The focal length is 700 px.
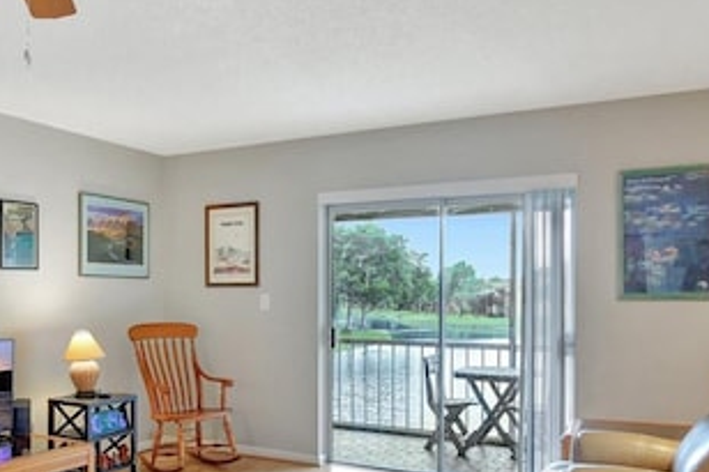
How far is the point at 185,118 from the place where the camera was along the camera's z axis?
4740 millimetres

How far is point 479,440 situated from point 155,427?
255cm

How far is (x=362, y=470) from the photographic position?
195 inches

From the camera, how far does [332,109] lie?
4.61 meters

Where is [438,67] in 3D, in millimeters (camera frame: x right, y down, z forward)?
(419, -853, 3853)

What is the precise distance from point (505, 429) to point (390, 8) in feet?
9.79

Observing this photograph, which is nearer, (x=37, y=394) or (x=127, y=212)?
(x=37, y=394)

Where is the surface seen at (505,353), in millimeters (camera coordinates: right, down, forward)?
(993, 799, 4701)

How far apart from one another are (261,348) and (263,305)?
0.35 meters

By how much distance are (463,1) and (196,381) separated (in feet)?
11.9

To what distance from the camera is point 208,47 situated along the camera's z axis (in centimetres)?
345

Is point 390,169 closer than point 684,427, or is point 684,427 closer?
point 684,427

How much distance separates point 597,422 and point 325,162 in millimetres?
2648

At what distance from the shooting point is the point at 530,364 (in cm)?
453

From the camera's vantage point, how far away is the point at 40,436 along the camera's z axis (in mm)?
4171

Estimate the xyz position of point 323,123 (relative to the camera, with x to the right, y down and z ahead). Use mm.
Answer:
(-234, -756, 4965)

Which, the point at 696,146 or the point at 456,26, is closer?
the point at 456,26

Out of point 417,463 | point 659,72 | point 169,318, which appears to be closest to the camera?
point 659,72

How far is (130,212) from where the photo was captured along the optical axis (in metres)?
5.55

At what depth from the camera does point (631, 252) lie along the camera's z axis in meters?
4.42

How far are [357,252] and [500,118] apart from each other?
135 centimetres

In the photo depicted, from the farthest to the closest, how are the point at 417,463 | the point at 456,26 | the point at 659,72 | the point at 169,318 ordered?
the point at 169,318, the point at 417,463, the point at 659,72, the point at 456,26

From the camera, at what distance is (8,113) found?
4528 millimetres
